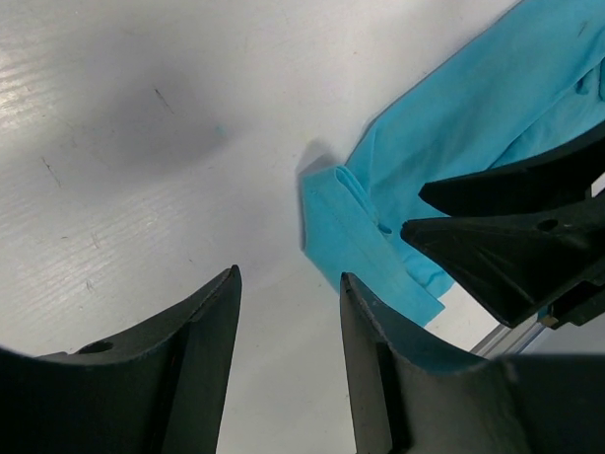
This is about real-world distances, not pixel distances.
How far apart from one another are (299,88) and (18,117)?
5.76 inches

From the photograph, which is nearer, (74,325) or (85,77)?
(85,77)

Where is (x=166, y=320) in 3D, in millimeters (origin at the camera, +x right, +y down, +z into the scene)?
(-33, 23, 93)

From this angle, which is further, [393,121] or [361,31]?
[393,121]

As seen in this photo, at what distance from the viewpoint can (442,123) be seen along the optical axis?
0.30m

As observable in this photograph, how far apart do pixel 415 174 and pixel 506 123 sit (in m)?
0.11

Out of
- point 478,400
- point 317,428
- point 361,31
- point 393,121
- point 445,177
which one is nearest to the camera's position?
point 478,400

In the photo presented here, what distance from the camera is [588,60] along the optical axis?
35.1cm

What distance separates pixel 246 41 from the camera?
214mm

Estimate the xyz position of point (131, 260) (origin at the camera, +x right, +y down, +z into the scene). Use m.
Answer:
(-0.098, 0.019, 0.221)

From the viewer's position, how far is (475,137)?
324 mm

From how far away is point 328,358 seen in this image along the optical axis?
32.8 cm

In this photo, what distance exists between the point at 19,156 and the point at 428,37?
0.860 ft

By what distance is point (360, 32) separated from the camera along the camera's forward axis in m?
0.25

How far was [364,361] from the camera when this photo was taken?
0.302ft

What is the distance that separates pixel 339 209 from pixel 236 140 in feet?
0.25

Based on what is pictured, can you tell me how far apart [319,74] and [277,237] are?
0.11 metres

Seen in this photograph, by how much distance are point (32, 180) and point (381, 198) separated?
0.22 m

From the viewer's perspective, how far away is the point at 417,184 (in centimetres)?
30.7

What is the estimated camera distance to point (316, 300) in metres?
0.30

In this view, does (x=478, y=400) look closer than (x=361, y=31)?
Yes

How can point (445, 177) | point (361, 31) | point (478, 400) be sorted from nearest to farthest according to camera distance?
point (478, 400) < point (361, 31) < point (445, 177)

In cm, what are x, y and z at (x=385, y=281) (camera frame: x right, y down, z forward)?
(6.4, 4.2, 29.7)
